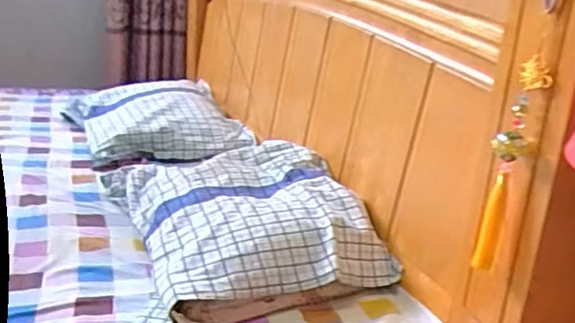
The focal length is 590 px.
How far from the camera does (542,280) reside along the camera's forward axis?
680 mm

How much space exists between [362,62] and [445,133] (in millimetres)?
357

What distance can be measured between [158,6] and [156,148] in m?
1.035

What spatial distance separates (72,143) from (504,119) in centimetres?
118.5

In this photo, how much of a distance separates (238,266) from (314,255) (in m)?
0.117

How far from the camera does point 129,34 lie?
230.1 cm

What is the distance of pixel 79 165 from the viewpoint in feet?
4.511

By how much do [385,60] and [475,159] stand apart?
302mm

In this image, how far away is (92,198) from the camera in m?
1.208

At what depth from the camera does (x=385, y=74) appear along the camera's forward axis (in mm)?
1027

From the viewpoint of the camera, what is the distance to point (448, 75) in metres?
0.855

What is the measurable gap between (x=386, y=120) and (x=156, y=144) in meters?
0.639

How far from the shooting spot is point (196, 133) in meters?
1.478

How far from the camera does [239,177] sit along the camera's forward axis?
1096 millimetres

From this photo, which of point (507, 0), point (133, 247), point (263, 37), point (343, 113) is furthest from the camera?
point (263, 37)

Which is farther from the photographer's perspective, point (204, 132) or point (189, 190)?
point (204, 132)

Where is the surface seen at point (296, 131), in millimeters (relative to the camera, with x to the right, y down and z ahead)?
(25, -83, 1636)

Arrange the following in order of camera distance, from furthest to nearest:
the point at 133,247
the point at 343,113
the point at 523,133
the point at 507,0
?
the point at 343,113, the point at 133,247, the point at 507,0, the point at 523,133

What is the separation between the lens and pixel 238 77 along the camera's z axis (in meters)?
1.726

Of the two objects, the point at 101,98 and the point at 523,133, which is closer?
the point at 523,133

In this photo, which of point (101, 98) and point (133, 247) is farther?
point (101, 98)

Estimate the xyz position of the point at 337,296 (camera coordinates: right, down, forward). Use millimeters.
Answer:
(76, 206, 899)

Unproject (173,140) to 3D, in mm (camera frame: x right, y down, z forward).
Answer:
(-275, -50, 1434)
